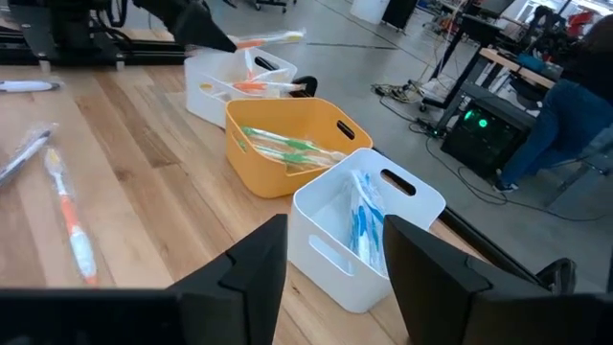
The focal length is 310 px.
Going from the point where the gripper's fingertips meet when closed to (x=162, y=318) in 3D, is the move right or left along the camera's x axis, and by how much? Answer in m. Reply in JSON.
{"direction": "left", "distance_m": 0.027}

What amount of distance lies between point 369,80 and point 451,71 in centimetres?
97.0

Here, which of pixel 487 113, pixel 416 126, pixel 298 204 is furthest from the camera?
pixel 416 126

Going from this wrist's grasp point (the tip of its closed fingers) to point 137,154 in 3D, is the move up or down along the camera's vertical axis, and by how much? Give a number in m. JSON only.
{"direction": "up", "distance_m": 0.043}

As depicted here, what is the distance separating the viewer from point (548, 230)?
2.405 m

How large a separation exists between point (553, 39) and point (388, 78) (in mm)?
1750

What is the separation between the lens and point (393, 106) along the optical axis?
3.362 meters

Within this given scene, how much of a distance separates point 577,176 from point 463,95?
1187 millimetres

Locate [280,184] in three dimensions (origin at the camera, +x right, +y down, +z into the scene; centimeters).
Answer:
(-3.5, 1.5, 40.5)

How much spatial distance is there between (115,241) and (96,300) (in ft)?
1.080

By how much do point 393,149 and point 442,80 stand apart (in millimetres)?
1557

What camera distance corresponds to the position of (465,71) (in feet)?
10.280

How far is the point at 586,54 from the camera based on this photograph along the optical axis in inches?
78.70

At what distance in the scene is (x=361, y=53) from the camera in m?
4.514

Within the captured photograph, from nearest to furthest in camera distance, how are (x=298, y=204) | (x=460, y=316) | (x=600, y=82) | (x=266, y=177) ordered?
1. (x=460, y=316)
2. (x=298, y=204)
3. (x=266, y=177)
4. (x=600, y=82)

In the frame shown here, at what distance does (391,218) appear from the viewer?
10.2cm

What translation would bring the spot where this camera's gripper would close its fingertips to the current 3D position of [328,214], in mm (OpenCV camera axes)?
(19, 39, 326)

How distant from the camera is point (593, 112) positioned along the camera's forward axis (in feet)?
6.531

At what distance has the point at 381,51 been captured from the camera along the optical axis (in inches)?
192.33

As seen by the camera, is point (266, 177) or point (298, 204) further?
point (266, 177)

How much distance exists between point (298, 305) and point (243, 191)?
0.559 ft

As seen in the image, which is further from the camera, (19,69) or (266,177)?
(19,69)

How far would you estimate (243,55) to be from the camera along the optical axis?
1.984 ft

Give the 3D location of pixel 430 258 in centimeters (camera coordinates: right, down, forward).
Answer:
(2.9, 2.0, 7.3)

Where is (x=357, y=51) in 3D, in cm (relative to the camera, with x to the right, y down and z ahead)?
(74.2, -178.1, 453.6)

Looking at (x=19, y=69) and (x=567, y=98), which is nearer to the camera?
(x=19, y=69)

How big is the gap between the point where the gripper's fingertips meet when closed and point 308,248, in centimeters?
22.5
